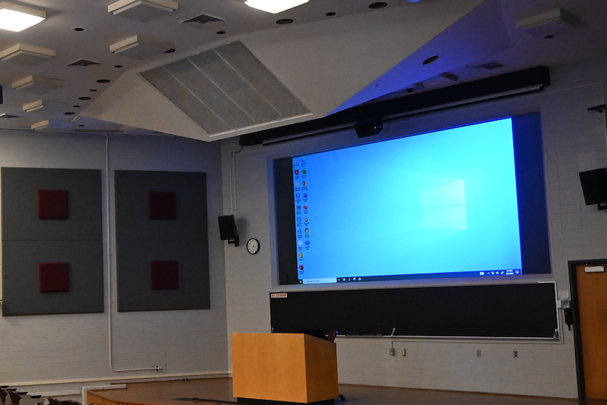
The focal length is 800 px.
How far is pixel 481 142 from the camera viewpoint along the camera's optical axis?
12.4 metres

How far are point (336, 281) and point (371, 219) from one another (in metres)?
1.32

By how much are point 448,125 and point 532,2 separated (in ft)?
12.2

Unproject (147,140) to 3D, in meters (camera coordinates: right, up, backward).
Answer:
(-3.03, 1.20, -15.19)

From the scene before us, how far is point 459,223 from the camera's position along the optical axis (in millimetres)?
12490

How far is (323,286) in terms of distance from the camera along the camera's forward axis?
46.3ft

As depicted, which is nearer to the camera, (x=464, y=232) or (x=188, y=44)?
(x=188, y=44)

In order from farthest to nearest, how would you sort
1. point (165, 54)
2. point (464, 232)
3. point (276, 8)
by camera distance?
point (464, 232)
point (165, 54)
point (276, 8)

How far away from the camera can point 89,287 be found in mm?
14351

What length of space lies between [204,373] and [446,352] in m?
4.77

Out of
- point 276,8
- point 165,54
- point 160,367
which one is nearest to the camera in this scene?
point 276,8

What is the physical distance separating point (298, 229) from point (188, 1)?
22.2 ft

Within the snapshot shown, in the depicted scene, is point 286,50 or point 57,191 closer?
point 286,50

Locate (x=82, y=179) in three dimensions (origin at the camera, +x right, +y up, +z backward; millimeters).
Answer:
(-4143, 430, -14549)

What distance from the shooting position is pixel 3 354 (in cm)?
1345

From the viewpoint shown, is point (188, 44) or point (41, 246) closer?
point (188, 44)

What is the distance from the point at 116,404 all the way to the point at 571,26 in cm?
827

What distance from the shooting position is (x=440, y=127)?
1285cm

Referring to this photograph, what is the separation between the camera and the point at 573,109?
11.9 meters

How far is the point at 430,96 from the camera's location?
12.9 metres

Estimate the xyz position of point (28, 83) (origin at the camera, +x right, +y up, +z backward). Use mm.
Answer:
(-3864, 1685, -10784)

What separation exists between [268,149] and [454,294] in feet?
14.5

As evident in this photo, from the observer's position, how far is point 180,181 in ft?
50.4
